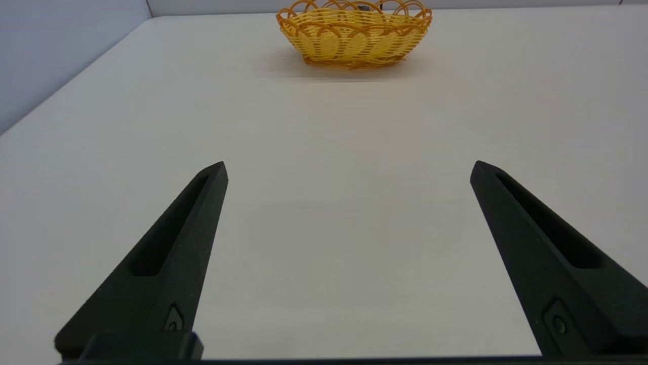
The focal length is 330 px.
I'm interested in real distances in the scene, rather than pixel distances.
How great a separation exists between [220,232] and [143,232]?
0.05 metres

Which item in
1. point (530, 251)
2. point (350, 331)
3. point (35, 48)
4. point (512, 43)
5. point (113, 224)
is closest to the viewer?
point (530, 251)

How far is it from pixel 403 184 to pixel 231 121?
0.586 ft

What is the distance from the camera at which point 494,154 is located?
27.0 centimetres

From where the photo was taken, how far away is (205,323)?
0.562 feet

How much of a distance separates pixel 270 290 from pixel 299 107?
203 millimetres

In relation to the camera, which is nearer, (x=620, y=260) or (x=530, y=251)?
(x=530, y=251)

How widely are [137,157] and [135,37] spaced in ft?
1.11

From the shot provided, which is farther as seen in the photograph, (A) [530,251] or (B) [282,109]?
(B) [282,109]

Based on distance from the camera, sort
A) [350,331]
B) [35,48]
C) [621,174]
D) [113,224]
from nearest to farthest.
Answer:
[350,331]
[113,224]
[621,174]
[35,48]

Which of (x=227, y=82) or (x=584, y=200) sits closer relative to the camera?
(x=584, y=200)

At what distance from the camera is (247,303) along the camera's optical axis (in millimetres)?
179

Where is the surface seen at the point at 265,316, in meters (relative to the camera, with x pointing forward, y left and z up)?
(0.173, 0.034, -0.069)

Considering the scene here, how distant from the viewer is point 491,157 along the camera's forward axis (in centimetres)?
26.7

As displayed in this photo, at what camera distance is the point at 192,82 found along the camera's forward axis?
38.4 cm

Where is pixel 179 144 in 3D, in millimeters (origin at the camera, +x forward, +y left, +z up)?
(291, 134, 38)

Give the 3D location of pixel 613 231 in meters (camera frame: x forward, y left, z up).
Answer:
(0.208, -0.183, -0.029)

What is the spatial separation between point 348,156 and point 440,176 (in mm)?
75

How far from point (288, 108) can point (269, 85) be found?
5.9cm

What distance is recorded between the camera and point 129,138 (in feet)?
0.99

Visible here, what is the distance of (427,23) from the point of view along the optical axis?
36.7cm

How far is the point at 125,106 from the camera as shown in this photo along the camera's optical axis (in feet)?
1.13

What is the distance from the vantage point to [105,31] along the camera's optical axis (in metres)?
0.46
